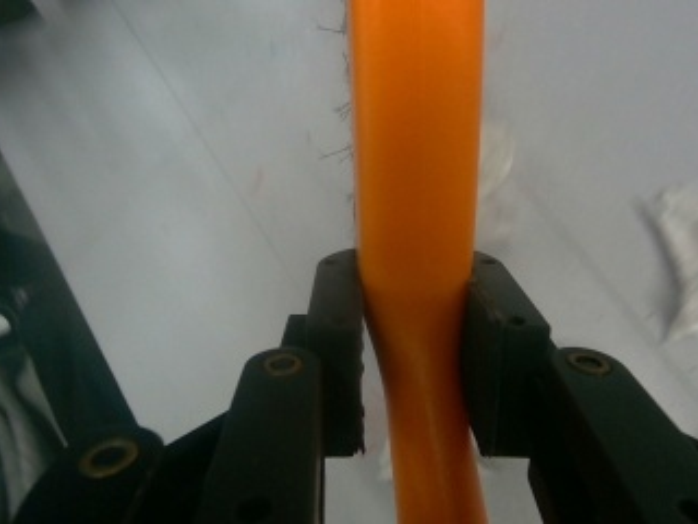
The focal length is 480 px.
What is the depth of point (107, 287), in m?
0.227
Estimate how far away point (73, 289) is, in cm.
23.5
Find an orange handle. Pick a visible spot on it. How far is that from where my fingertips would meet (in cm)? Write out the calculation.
Where the fingertips would meet: at (400, 298), depth ≈ 11.2 cm
Orange handle: at (417, 38), depth ≈ 8.0 cm
Ahead = object depth - fingertip depth = 8.0 - 11.2 = -3.2 cm
Right of the fingertips ≈ 0.0 cm
Down from the fingertips ≈ -4.6 cm
Straight-line distance = sqrt(ahead^2 + right^2 + down^2) = sqrt((-3.2)^2 + 0.0^2 + (-4.6)^2) = 5.6 cm
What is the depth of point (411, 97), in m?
0.082
